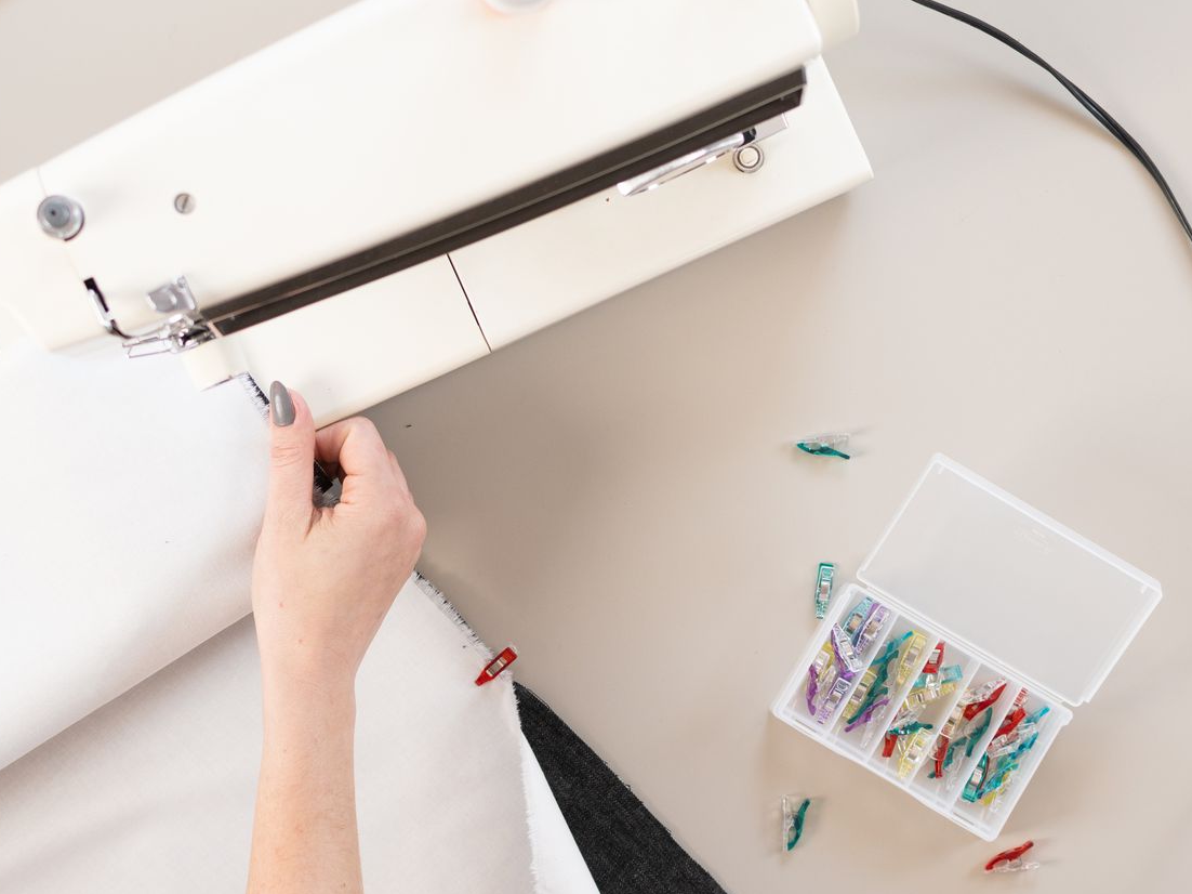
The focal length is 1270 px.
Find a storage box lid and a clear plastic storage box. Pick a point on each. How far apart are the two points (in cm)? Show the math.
Storage box lid: pixel (1011, 582), depth: about 56.7 cm
Clear plastic storage box: pixel (985, 638), depth: about 56.9 cm
Gap across the image: about 2.7 cm
Depth gap = 56.9 - 56.7 = 0.2 cm
Total distance = sqrt(gap across the image^2 + depth gap^2) = sqrt(2.7^2 + 0.2^2) = 2.7 cm
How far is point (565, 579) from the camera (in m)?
0.585
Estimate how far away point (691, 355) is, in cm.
57.3
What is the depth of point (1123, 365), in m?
0.560
